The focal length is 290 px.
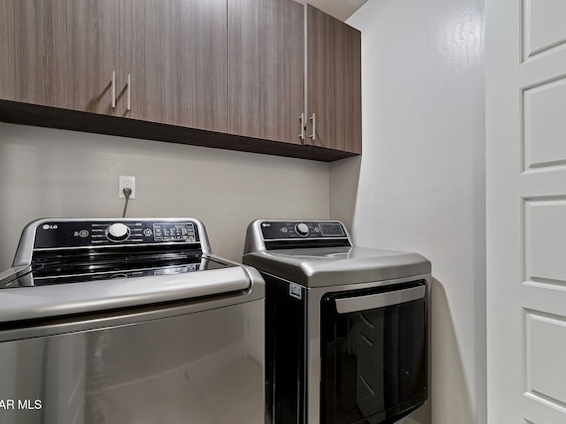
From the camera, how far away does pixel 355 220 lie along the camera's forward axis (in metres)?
1.81

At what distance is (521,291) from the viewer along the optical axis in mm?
974

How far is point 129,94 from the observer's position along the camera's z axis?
1145 millimetres

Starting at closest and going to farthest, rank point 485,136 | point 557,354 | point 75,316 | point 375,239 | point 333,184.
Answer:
point 75,316 < point 557,354 < point 485,136 < point 375,239 < point 333,184

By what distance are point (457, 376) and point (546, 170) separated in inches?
36.0

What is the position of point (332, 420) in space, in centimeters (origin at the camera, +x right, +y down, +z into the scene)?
(18, 75, 105)

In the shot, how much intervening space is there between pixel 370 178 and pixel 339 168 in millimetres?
285

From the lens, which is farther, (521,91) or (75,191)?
(75,191)

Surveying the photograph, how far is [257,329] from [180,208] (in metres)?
0.88

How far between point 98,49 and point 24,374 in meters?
1.06

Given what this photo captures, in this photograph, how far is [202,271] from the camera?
85 centimetres

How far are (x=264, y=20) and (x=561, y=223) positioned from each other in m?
1.46

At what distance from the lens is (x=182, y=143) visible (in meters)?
1.55

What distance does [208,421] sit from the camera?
2.59ft

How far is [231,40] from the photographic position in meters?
1.35

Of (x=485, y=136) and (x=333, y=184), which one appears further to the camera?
(x=333, y=184)

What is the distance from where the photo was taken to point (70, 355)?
2.11ft

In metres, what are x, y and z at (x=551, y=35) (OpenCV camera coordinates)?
(0.85, -0.56, 0.91)

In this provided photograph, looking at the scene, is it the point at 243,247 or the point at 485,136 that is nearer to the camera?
the point at 485,136

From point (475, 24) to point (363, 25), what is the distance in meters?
0.71

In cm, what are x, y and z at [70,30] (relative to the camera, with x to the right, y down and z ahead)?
(-75, -64, 106)

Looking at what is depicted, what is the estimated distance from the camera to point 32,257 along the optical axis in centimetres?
103

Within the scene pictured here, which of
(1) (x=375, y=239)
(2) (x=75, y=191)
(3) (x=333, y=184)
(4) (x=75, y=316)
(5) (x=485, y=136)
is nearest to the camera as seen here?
(4) (x=75, y=316)
